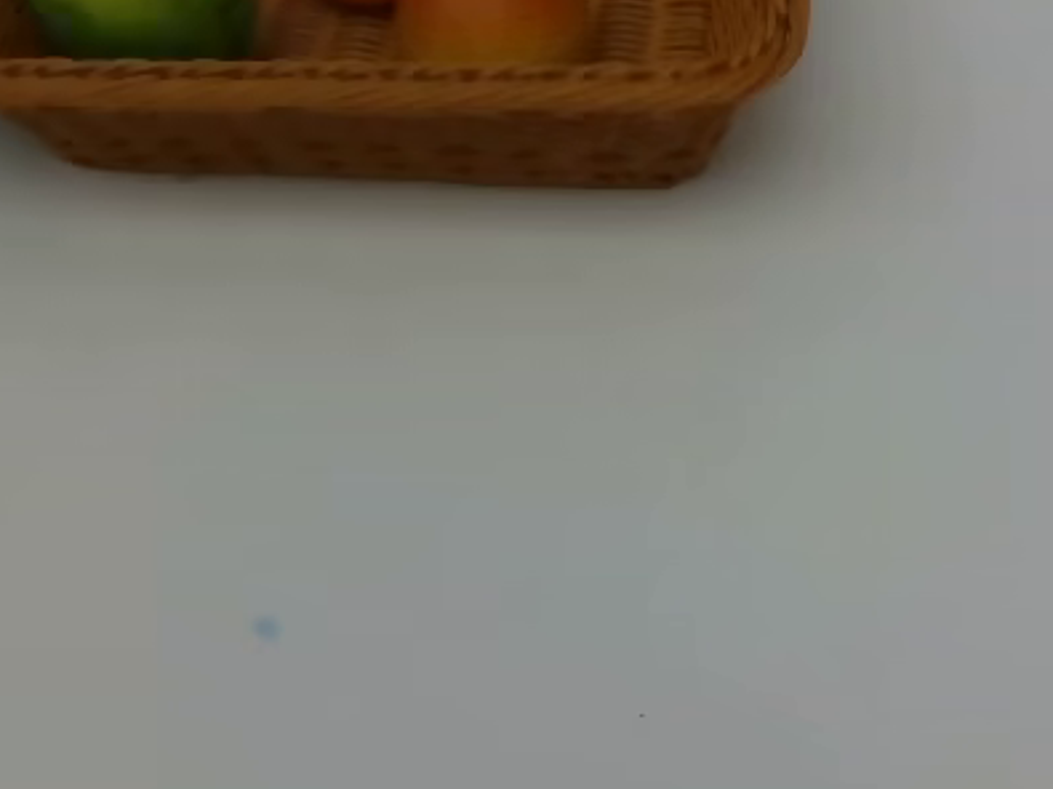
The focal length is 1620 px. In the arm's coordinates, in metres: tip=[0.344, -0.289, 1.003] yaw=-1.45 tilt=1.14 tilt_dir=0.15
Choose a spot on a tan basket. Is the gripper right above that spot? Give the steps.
Tan basket: at (393, 153)
Spot straight below the gripper: below the picture
Gap right in the picture ≈ -0.042 m
Gap up in the picture ≈ 0.357 m
Picture right, in the arm's axes = (cos(yaw), sin(yaw)) = (cos(-1.45), sin(-1.45)) = (0.121, -0.993)
Picture up, in the arm's axes = (-sin(yaw), cos(yaw)) = (0.993, 0.121)
Move = gap right × picture right + gap up × picture up = -0.042 × (0.121, -0.993) + 0.357 × (0.993, 0.121) = (0.349, 0.085) m
New position = tip + move = (0.344, -0.289) + (0.349, 0.085) = (0.693, -0.204) m
Distance to move = √(0.349² + 0.085²) = 0.359 m
Lined up (within 0.02 m)? 0.359 ≥ 0.02, so no
